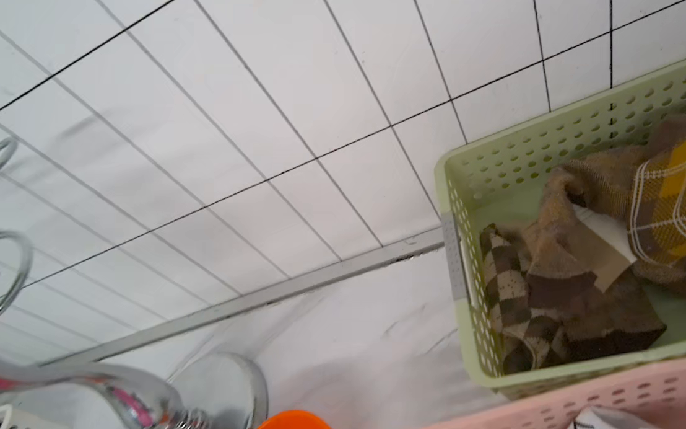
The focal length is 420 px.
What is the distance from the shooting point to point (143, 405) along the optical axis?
0.40 m

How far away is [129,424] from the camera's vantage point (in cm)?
39.9

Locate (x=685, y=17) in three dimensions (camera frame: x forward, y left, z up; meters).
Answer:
(0.297, -0.264, 0.142)

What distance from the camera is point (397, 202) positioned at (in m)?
0.45

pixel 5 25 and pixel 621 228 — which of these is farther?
pixel 5 25

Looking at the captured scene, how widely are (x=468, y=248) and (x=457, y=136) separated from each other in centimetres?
9.9

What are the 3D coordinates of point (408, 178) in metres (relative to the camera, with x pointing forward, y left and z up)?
(0.428, -0.069, 0.034)

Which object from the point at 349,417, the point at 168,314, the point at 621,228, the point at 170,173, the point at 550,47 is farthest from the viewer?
the point at 168,314

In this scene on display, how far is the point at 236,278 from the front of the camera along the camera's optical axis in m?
0.56

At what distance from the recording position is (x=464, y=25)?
31.2 centimetres

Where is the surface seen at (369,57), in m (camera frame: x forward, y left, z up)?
(0.335, -0.023, 0.114)

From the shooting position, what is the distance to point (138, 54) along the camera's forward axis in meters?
0.34

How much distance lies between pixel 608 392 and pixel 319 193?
0.31m

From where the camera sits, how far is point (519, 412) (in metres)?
0.24

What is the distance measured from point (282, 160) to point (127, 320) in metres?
0.39

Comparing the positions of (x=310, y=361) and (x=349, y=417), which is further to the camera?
(x=310, y=361)

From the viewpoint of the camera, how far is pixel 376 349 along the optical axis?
1.364 feet

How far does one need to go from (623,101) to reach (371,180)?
0.790 feet

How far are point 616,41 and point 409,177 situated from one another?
0.21m

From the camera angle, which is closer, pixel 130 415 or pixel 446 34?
pixel 446 34

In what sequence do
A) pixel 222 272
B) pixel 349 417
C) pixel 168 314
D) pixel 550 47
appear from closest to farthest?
pixel 550 47 < pixel 349 417 < pixel 222 272 < pixel 168 314

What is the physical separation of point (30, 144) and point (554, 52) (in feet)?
1.50

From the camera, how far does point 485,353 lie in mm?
294
